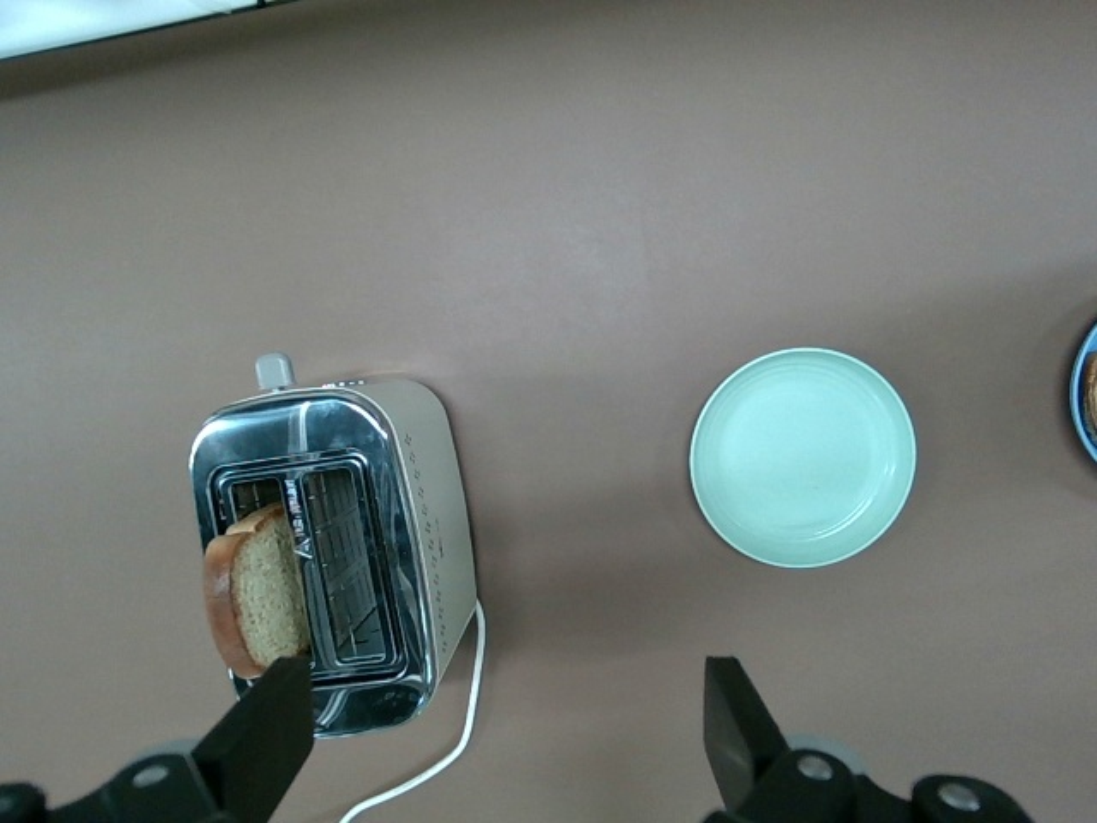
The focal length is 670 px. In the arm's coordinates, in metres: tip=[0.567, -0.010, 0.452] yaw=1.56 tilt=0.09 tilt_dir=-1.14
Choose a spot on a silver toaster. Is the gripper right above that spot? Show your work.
Silver toaster: pixel (336, 551)
Going straight down, the gripper lands at: (582, 423)
Offset right in the image ~ -0.170 m
Offset up in the image ~ -0.067 m
Image right, in the arm's axes = (cos(yaw), sin(yaw)) = (cos(1.56), sin(1.56)) = (0.011, 1.000)
Image up, in the arm's axes = (-sin(yaw), cos(yaw)) = (-1.000, 0.011)
Move = offset right * image right + offset up * image up = -0.170 * (0.011, 1.000) + (-0.067) * (-1.000, 0.011) = (0.065, -0.171) m
Goal = tip + move = (0.567, -0.010) + (0.065, -0.171) = (0.632, -0.181) m
Distance to move = sqrt(0.065**2 + (-0.171)**2) = 0.183 m
Lined up (within 0.02 m)? 0.183 >= 0.02, so no
